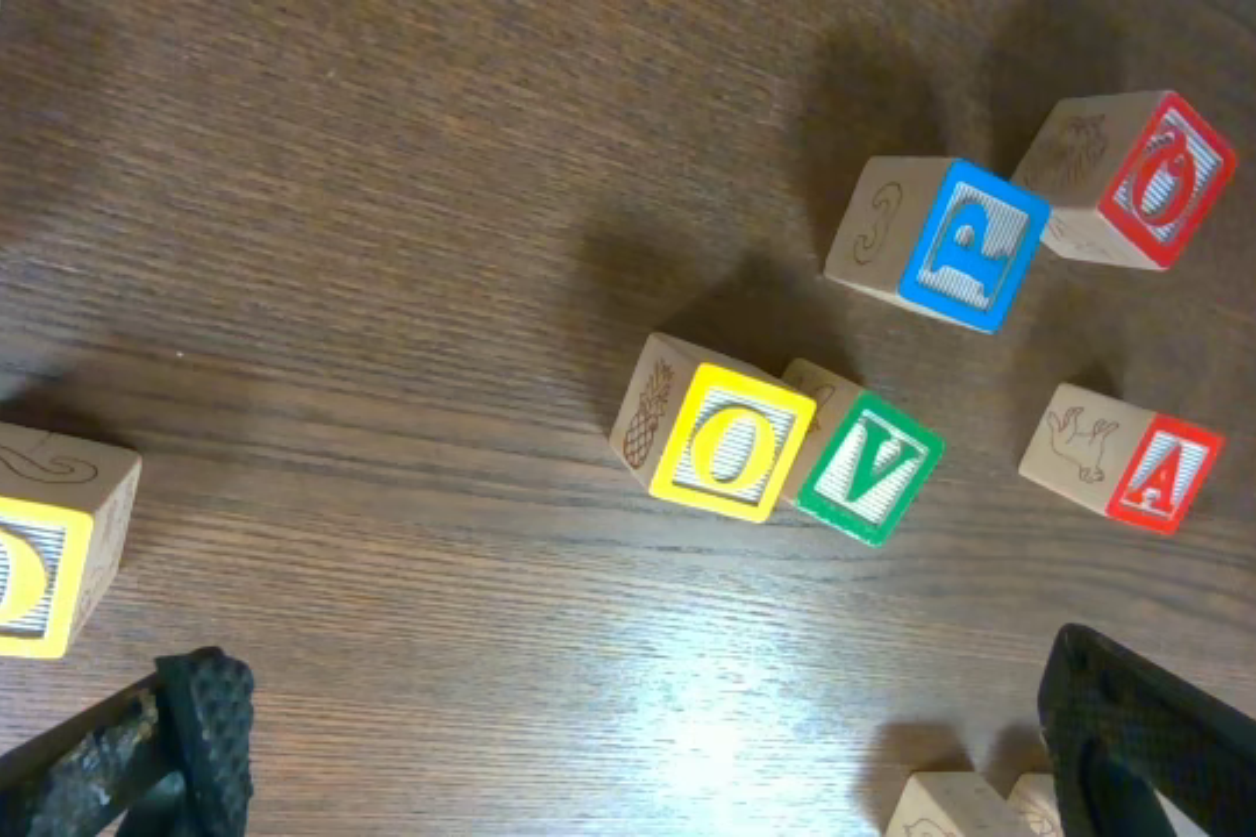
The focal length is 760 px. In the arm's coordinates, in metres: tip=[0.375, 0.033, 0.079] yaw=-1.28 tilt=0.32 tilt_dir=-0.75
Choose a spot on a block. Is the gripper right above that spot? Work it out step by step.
Block: pixel (3, 508)
Going straight down, the gripper lands at: (514, 453)
Error right in the image ≈ -0.089 m
Error up in the image ≈ 0.010 m (measured parallel to the ground, though from here the point appears below the landing spot)
Image right, in the arm's axes = (cos(yaw), sin(yaw)) = (cos(-1.28), sin(-1.28)) = (0.287, -0.958)
Image up, in the arm's axes = (-sin(yaw), cos(yaw)) = (0.958, 0.287)
Move = error right × image right + error up × image up = -0.089 × (0.287, -0.958) + 0.010 × (0.958, 0.287) = (-0.016, 0.088) m
Target = tip + move = (0.375, 0.033) + (-0.016, 0.088) = (0.359, 0.121) m
Distance to move = √((-0.016)² + 0.088²) = 0.089 m
Lined up (within 0.02 m)? 0.089 ≥ 0.02, so no
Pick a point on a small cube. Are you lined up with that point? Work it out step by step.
Small cube: pixel (1119, 456)
Going straight down, the gripper lands at: (514, 453)
Error right in the image ≈ 0.156 m
Error up in the image ≈ -0.005 m
Image right, in the arm's axes = (cos(yaw), sin(yaw)) = (cos(-1.28), sin(-1.28)) = (0.287, -0.958)
Image up, in the arm's axes = (-sin(yaw), cos(yaw)) = (0.958, 0.287)
Move = error right × image right + error up × image up = 0.156 × (0.287, -0.958) + (-0.005) × (0.958, 0.287) = (0.040, -0.151) m
Target = tip + move = (0.375, 0.033) + (0.040, -0.151) = (0.415, -0.118) m
Distance to move = √(0.040² + (-0.151)²) = 0.156 m
Lined up (within 0.02 m)? 0.156 ≥ 0.02, so no
